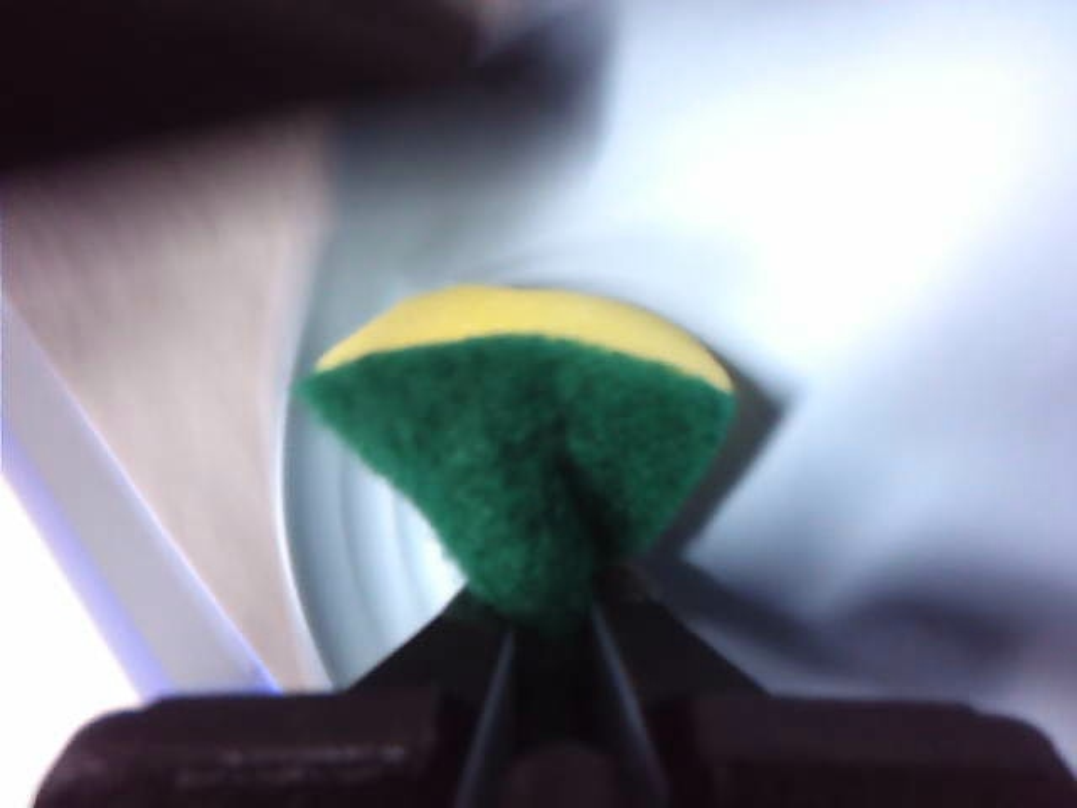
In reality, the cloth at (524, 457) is five centimetres wide.
